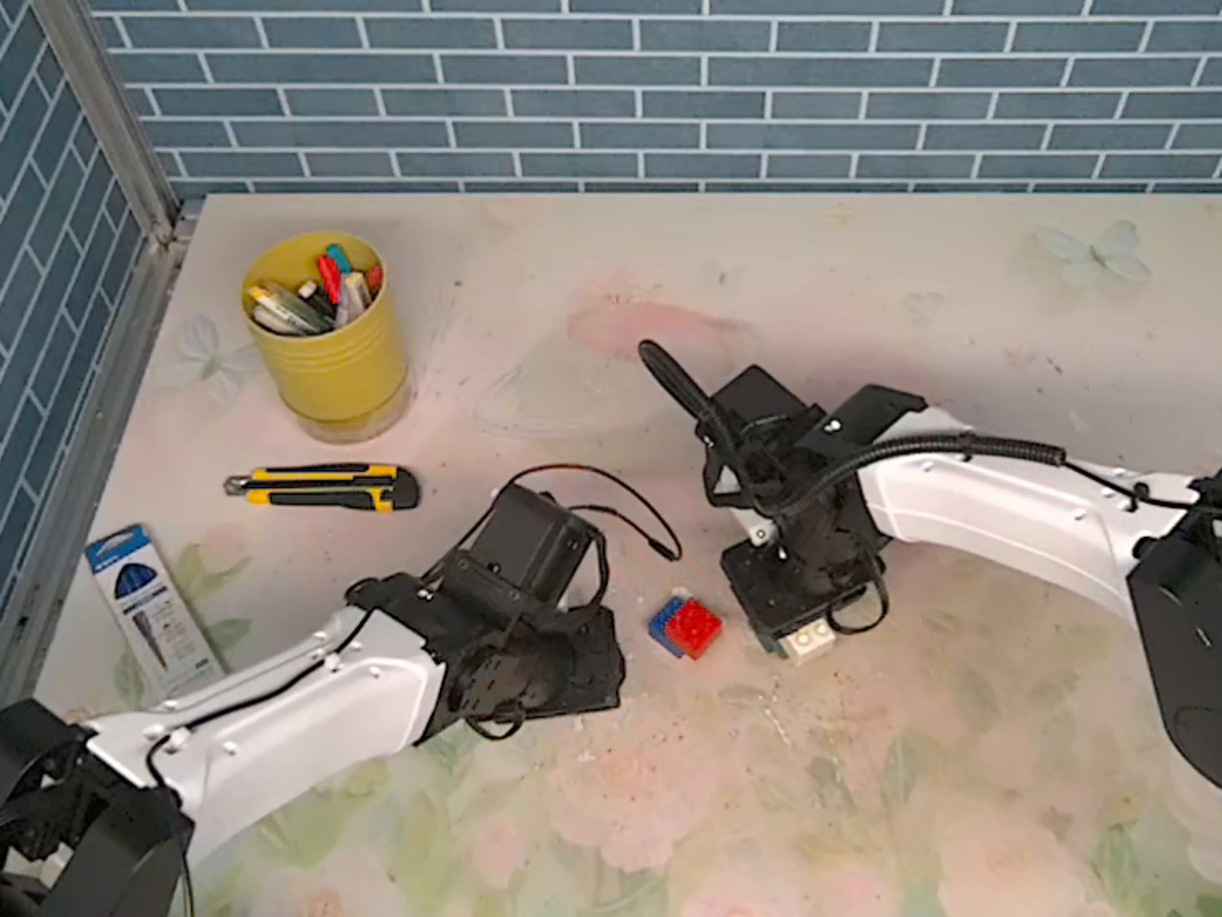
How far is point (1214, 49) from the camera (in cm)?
113.1
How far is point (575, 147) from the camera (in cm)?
121.7
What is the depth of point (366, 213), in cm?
123.4
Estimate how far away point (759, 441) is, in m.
0.76
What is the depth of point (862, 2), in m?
1.08
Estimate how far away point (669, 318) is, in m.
1.14
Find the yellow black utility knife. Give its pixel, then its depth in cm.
(381, 487), 100.9 cm
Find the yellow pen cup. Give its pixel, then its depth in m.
(321, 306), 1.010 m
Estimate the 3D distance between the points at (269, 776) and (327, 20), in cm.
75.3
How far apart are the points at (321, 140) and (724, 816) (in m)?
0.74
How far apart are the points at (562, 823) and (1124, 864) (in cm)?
38.9
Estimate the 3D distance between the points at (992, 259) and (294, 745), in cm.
85.4
